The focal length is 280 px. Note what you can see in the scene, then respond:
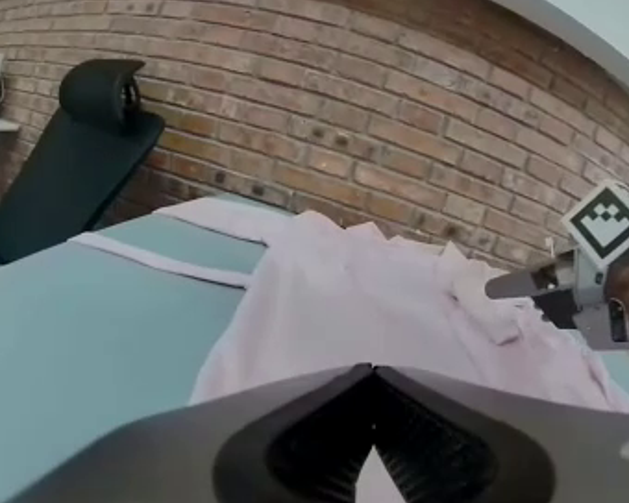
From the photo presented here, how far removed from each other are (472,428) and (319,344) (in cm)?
20.2

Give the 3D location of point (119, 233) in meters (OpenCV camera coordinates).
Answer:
(-0.270, -0.021, 0.359)

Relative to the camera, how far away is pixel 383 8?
52.0 cm

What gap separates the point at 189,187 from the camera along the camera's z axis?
73.8 cm

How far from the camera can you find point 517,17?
17.84 inches

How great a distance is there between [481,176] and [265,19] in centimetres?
67.9

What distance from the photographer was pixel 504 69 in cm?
50.8

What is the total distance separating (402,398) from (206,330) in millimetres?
210

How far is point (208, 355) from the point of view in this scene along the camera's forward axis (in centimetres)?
22.2

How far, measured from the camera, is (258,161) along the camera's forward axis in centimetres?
68.6

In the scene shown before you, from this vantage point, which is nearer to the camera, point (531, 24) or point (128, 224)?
point (128, 224)

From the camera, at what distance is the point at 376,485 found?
145 millimetres

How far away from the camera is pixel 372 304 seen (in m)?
0.35

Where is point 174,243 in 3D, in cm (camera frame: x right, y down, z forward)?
(-19.7, -1.0, 38.5)

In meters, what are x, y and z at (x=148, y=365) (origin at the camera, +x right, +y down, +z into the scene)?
(-0.127, 0.086, 0.197)

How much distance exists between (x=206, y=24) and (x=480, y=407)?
0.90 meters

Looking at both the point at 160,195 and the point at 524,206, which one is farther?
the point at 160,195

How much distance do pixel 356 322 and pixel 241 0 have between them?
804mm

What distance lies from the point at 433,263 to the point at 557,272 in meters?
0.36

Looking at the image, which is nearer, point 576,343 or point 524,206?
point 576,343

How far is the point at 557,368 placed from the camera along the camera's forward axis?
27.6 cm
